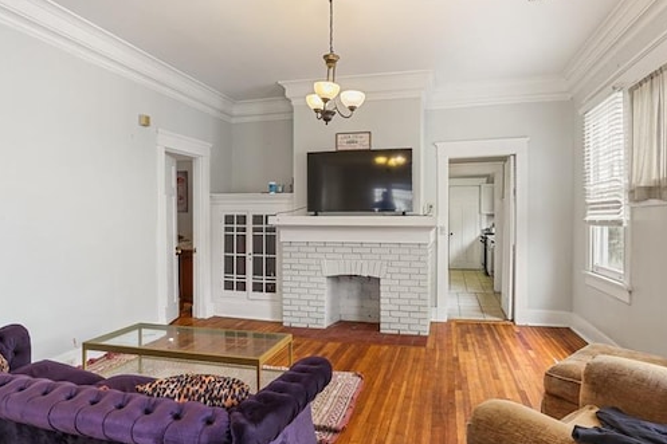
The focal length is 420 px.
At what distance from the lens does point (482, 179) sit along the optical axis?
1031cm

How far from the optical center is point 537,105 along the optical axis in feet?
16.0

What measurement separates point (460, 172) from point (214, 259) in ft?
18.1

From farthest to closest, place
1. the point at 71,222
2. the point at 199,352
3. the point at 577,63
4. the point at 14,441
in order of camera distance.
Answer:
the point at 577,63 → the point at 71,222 → the point at 199,352 → the point at 14,441

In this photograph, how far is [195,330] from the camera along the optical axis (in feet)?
10.6

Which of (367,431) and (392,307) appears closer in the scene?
(367,431)

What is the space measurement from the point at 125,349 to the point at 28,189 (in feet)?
4.56

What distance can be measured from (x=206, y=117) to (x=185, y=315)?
2.53 meters

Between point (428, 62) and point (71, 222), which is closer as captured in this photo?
point (71, 222)

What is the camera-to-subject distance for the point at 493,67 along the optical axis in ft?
14.5

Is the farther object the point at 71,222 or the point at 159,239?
the point at 159,239

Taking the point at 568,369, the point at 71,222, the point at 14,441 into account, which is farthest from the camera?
the point at 71,222

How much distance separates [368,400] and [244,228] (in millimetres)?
3028

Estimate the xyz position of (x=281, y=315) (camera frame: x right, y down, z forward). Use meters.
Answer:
(-0.64, 1.15, 5.19)

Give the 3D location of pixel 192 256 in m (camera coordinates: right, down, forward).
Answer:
(-1.88, 0.47, 5.63)

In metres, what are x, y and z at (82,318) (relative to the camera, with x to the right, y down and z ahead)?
(-2.07, 0.80, 3.47)

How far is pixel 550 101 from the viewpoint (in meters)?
4.84

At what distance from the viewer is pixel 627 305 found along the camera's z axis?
11.0 ft

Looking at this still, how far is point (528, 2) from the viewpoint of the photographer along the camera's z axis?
3.11m

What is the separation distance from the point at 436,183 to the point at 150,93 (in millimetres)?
3306

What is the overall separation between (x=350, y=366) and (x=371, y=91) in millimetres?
2970

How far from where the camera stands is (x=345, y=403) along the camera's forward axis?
2812 millimetres

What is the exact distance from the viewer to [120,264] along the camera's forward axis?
389 centimetres
